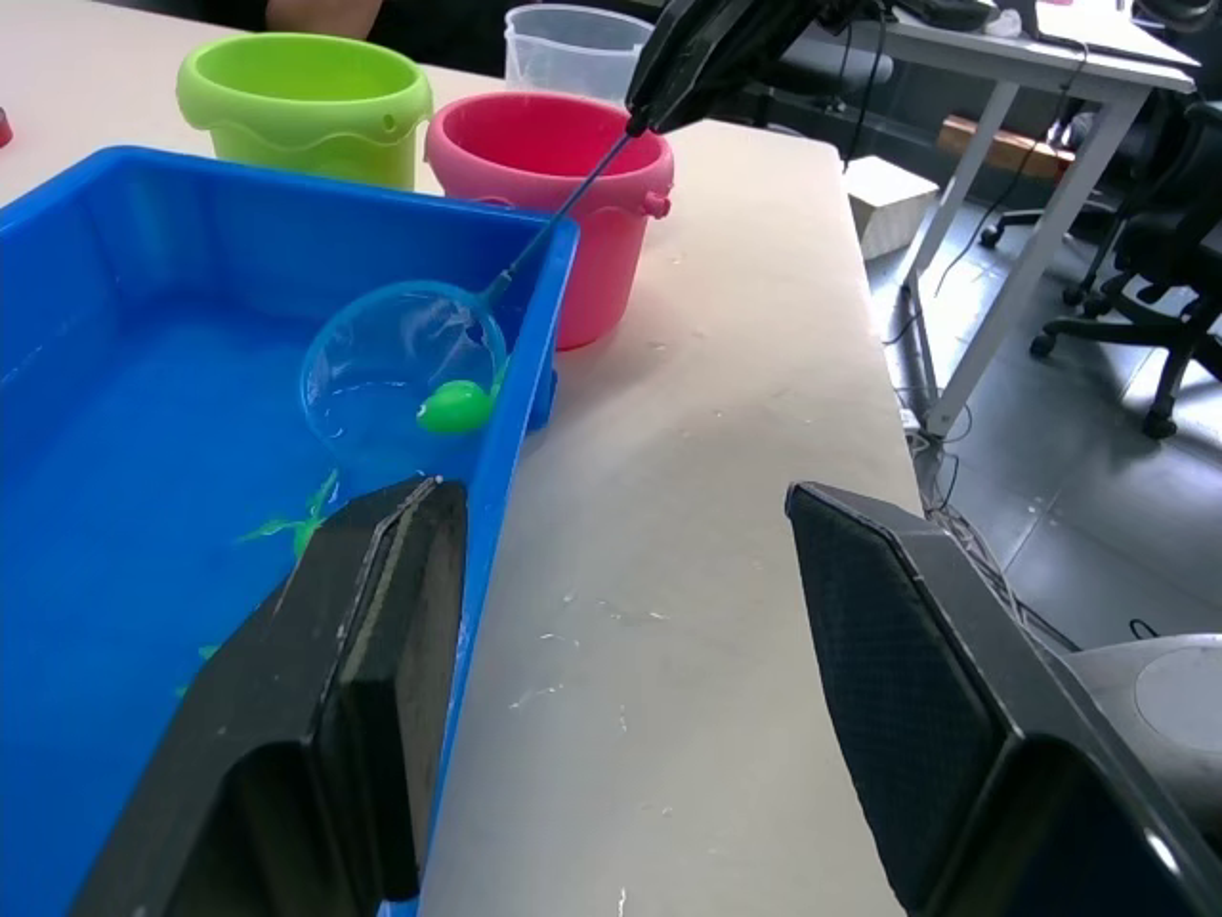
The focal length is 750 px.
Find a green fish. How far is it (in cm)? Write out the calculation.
Pixel: (453, 405)
Opposite edges: (458, 380), (474, 431)
Apparent size = √((474 − 458)² + (431 − 380)²) = 53 px
True size ≈ 1.8 cm
Distance from the camera = focal length × true size ÷ apparent size = 750 × 1.8 ÷ 53 = 25.5 cm
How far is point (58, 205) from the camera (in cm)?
24.6
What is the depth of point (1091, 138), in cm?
106.1
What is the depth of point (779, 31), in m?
0.209
